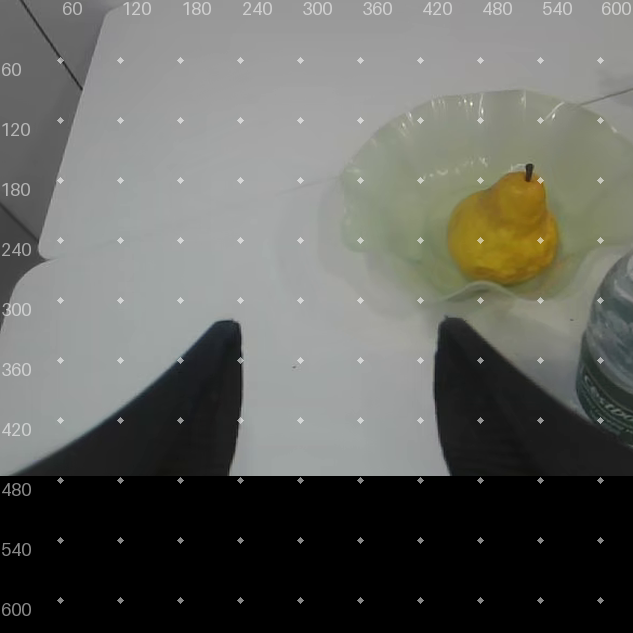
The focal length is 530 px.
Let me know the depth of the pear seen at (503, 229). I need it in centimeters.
34.7 centimetres
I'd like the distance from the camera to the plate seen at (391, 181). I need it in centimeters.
45.4 centimetres
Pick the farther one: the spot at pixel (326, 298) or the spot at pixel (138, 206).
the spot at pixel (138, 206)
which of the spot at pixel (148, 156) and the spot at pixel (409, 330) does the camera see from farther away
the spot at pixel (148, 156)
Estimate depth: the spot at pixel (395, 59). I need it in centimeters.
62.2 centimetres
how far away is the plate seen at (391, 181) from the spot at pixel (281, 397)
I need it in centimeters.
19.8 centimetres
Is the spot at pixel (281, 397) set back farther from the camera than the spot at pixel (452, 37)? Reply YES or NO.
NO
